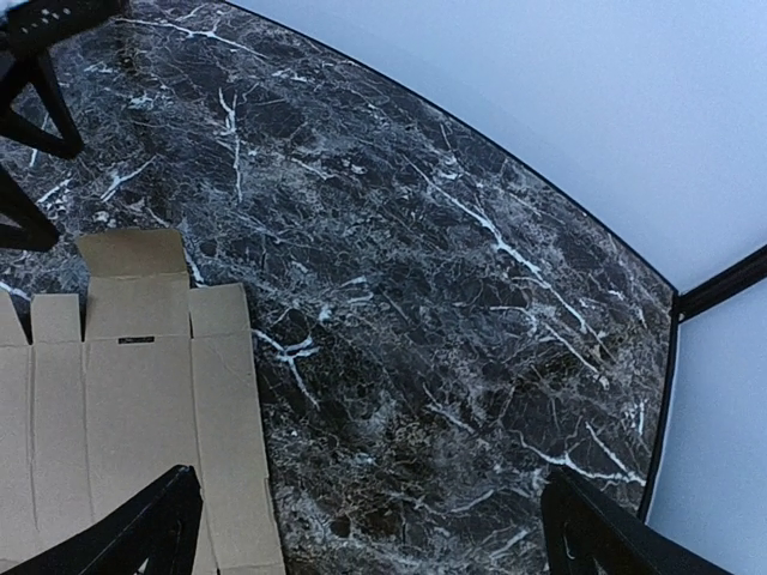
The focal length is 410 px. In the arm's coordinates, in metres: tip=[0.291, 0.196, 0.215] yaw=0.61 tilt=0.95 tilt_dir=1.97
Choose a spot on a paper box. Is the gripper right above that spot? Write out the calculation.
Paper box: pixel (142, 395)
Spot straight below the gripper: (296, 486)
Offset right in the image ≈ -0.122 m
Offset up in the image ≈ 0.055 m
Image right, in the arm's axes = (cos(yaw), sin(yaw)) = (cos(0.61), sin(0.61)) = (0.820, 0.573)
Image up, in the arm's axes = (-sin(yaw), cos(yaw)) = (-0.573, 0.820)
Move = offset right · image right + offset up · image up = -0.122 · (0.820, 0.573) + 0.055 · (-0.573, 0.820) = (-0.132, -0.025) m
Target = tip + move = (0.291, 0.196) + (-0.132, -0.025) = (0.159, 0.171) m
Length of the move = √((-0.132)² + (-0.025)²) = 0.134 m
Lined up (within 0.02 m)? 0.134 ≥ 0.02, so no
